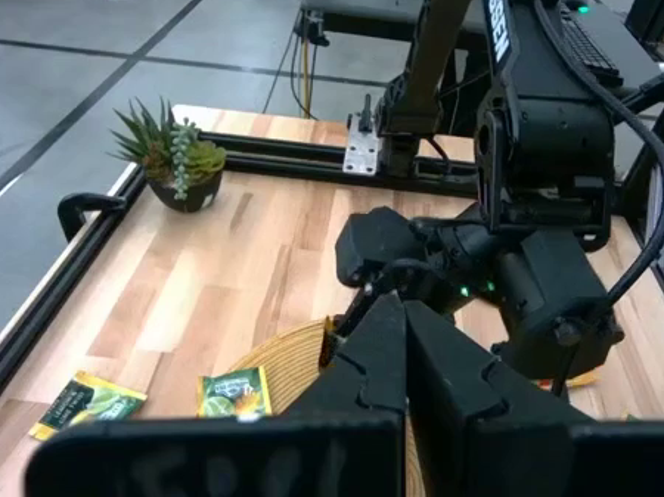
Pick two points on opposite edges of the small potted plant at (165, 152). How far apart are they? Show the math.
True span ≈ 9.2 cm
Endpoints: (146, 176), (192, 122)
Span in pixels = sqrt((192 - 146)^2 + (176 - 122)^2) = 71 px
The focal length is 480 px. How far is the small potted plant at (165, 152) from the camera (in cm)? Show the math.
Depth = focal length * true span / span in pixels = 480 * 9.2 / 71 = 62.2 cm
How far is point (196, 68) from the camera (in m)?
2.874
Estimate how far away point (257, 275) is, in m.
0.584
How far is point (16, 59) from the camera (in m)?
2.765
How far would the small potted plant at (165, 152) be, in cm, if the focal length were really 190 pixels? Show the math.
Depth = focal length * true span / span in pixels = 190 * 9.2 / 71 = 24.6 cm
